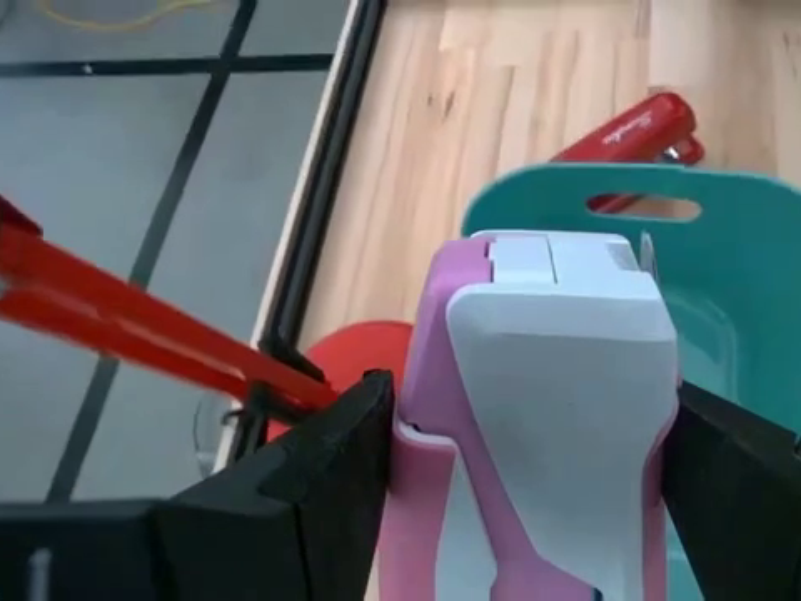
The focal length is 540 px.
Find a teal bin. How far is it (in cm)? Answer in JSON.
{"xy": [758, 272], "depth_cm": 30.4}
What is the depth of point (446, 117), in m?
0.459
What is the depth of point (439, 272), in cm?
8.9
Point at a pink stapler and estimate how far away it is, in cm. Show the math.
Location: (539, 403)
Opposite edges: (397, 412), (670, 425)
Size in the image = √((670 - 397)² + (425 - 412)²) = 273 px
Actual size ≈ 4.3 cm
Depth = focal length × actual size / size in the image = 540 × 4.3 / 273 = 8.5 cm
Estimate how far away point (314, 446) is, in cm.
7.3
